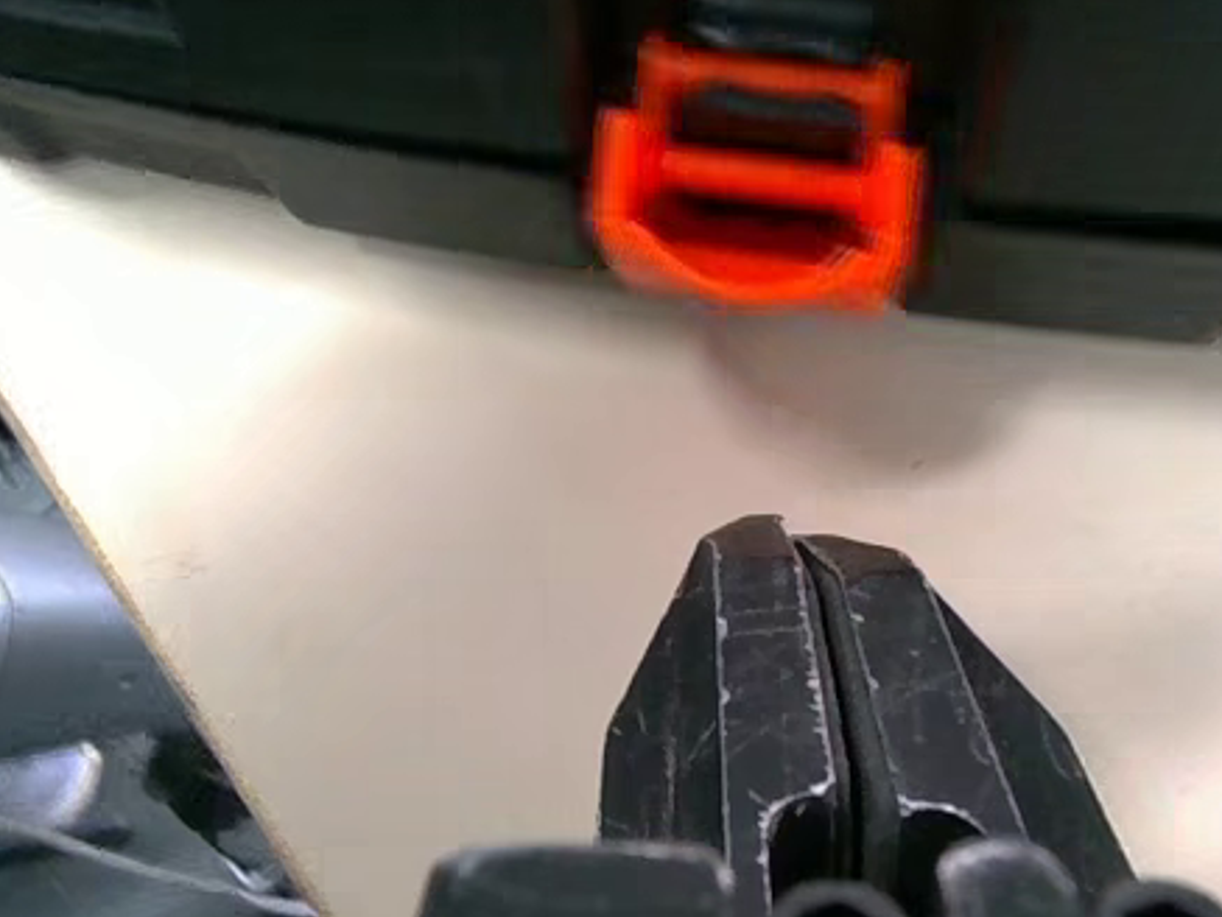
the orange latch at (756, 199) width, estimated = 3.0 cm.
